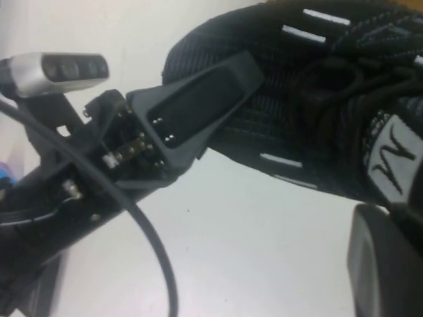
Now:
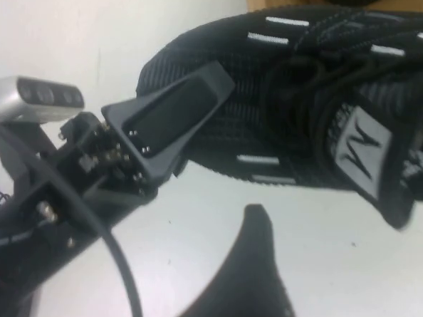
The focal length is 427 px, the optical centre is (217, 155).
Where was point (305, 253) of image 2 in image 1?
[320, 238]
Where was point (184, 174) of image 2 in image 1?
[203, 164]
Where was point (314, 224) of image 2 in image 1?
[329, 209]
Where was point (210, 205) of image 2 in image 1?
[227, 193]
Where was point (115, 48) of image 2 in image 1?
[138, 46]
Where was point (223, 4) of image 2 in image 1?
[243, 0]
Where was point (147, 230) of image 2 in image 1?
[166, 219]
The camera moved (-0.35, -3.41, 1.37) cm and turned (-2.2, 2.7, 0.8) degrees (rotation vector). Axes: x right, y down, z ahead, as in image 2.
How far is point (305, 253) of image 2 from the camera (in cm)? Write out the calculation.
In image 1: (320, 238)
Lens distortion: small
Corrected for the turn = (320, 238) rotated by (2.2, -2.7, -0.8) degrees = (299, 219)
Disparity in y = 219 - 253 = -34 px
Pixels from centre = 219 - 155 = 64 px
Depth = (focal length * move down - pixels from centre * move ahead) / disparity = (427 * (-3.41) - 64 * 1.37) / (-34) = (-1456.07 - 87.68) / (-34) = -1543.75 / (-34) = 45.4 cm
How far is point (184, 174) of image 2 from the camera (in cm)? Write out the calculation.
In image 1: (203, 164)
Lens distortion: small
Corrected for the turn = (203, 164) rotated by (2.2, -2.7, -0.8) degrees = (183, 148)
Disparity in y = 148 - 174 = -26 px
Pixels from centre = 148 - 155 = -7 px
Depth = (focal length * move down - pixels from centre * move ahead) / disparity = (427 * (-3.41) - (-7) * 1.37) / (-26) = (-1456.07 - (-9.59)) / (-26) = -1446.48 / (-26) = 55.6 cm
